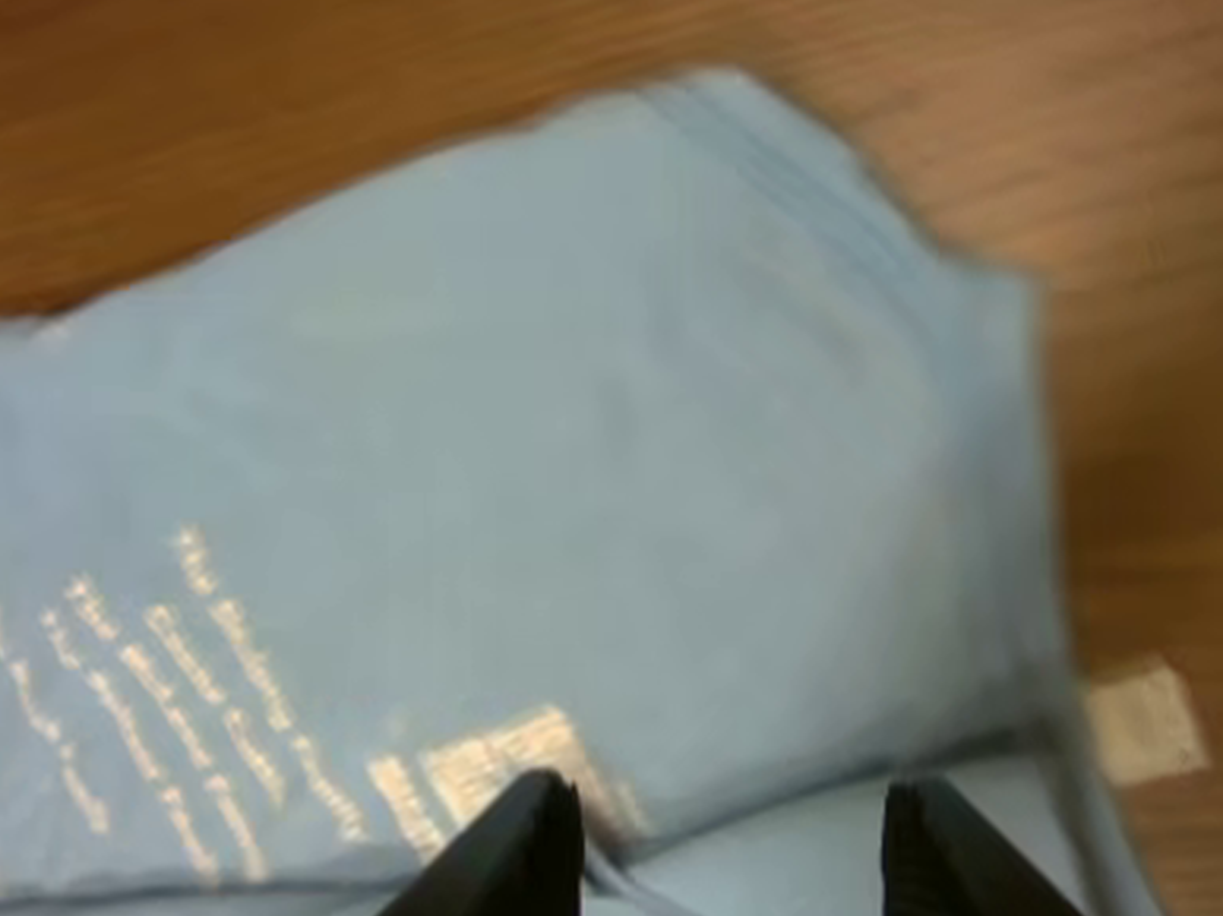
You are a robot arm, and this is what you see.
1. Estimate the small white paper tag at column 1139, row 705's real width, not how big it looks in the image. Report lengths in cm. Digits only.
2.4
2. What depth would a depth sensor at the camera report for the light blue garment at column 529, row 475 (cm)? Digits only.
28.9
